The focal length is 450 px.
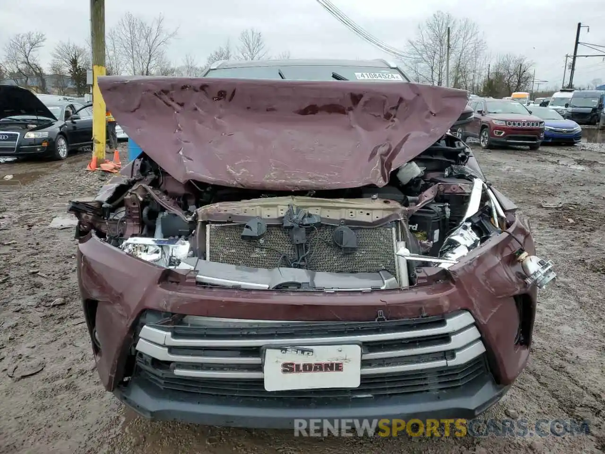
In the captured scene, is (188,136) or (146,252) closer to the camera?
(146,252)

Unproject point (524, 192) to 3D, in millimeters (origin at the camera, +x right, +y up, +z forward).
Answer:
(3790, 593, 7648)

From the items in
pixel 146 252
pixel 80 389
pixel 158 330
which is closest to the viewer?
pixel 158 330

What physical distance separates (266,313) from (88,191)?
6.92m

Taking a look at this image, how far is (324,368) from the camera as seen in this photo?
65.7 inches

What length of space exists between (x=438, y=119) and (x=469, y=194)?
543 millimetres

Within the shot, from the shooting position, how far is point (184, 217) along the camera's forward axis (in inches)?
90.0

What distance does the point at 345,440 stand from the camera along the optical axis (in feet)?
7.07

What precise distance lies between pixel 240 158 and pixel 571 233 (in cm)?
446

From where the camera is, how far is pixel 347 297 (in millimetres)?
1691

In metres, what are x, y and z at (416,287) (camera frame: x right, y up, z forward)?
(0.45, -0.24, 1.76)

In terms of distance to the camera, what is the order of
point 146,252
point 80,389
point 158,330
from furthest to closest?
point 80,389, point 146,252, point 158,330

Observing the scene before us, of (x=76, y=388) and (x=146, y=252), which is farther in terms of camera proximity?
(x=76, y=388)

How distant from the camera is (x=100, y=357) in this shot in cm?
192

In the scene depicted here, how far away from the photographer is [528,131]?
1275cm

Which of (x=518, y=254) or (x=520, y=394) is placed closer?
(x=518, y=254)

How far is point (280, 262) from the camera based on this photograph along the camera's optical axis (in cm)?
211

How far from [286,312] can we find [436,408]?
2.32 ft

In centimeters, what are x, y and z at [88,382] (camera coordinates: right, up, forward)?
(-121, -88, 254)

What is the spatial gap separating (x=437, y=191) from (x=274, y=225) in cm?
97

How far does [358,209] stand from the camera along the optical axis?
2246mm

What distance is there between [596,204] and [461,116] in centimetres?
510

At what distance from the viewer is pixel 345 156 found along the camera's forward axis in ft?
8.22
